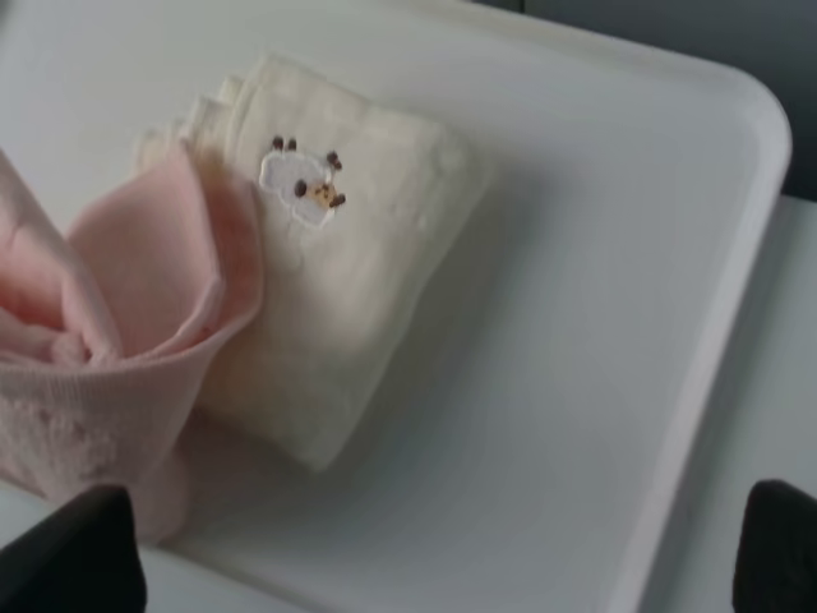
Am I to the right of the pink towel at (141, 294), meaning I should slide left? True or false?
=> true
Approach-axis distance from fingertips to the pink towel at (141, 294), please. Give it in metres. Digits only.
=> 0.17
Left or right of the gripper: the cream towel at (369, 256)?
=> left
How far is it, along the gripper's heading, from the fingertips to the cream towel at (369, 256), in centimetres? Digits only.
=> 18
